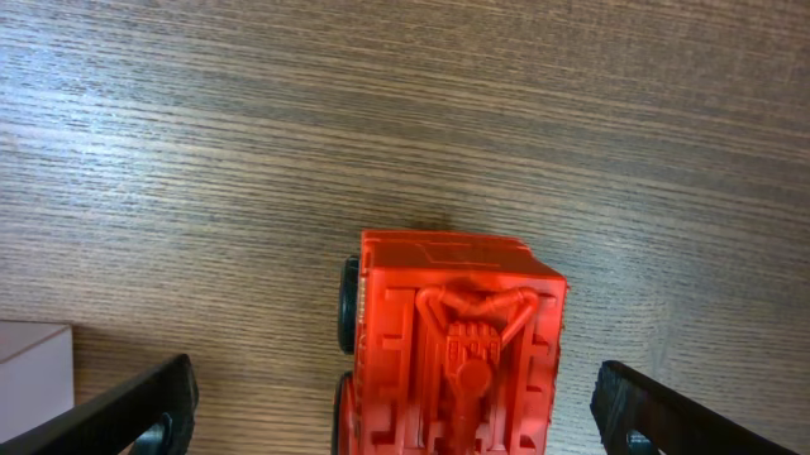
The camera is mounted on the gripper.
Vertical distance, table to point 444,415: 7 centimeters.
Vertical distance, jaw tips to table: 6 centimeters.
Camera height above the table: 15 centimeters.
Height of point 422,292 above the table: 7 centimeters.
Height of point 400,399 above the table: 7 centimeters.
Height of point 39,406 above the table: 2 centimeters.
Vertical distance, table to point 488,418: 7 centimeters.
